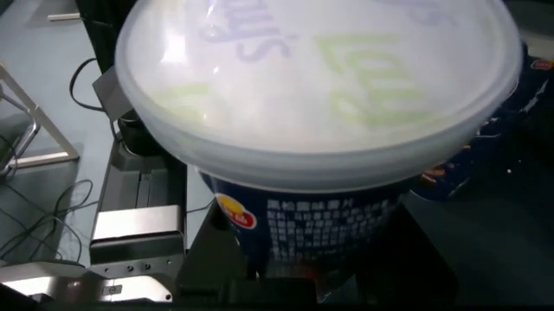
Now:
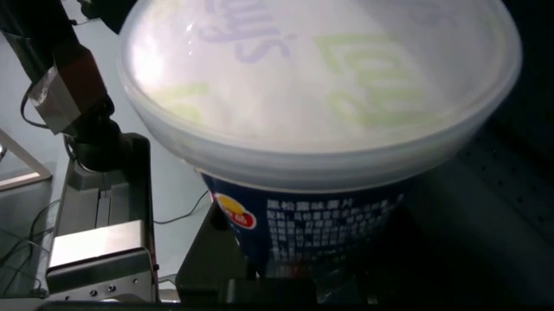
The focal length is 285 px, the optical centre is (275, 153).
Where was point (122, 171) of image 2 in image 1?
[162, 157]
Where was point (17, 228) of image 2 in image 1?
[44, 203]
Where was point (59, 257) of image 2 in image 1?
[101, 231]
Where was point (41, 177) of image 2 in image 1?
[70, 157]
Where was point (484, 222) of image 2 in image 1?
[522, 240]
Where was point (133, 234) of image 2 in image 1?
[169, 218]
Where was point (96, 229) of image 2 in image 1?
[135, 209]
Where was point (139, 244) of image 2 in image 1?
[175, 228]
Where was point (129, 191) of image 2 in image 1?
[167, 176]
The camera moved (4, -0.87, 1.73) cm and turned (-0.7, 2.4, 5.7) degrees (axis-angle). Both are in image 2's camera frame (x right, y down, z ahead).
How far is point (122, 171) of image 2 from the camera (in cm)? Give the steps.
Match in image 1: (162, 157)
Lens distortion: small
Corrected for the turn = (162, 157) rotated by (0.7, -2.4, -5.7) degrees = (149, 166)
Parallax in x = 149 - 122 = 27 px
Pixels from centre = 149 - 275 = -126 px
Depth = (focal length * move right - pixels from centre * move ahead) / parallax = (285 * 4 - (-126) * 1.73) / 27 = (1140 - (-217.98)) / 27 = 1357.98 / 27 = 50.3 cm
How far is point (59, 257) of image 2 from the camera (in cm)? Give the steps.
Match in image 1: (101, 231)
Lens distortion: small
Corrected for the turn = (101, 231) rotated by (0.7, -2.4, -5.7) degrees = (94, 247)
Parallax in x = 94 - 59 = 35 px
Pixels from centre = 94 - 275 = -181 px
Depth = (focal length * move right - pixels from centre * move ahead) / parallax = (285 * 4 - (-181) * 1.73) / 35 = (1140 - (-313.13)) / 35 = 1453.13 / 35 = 41.5 cm
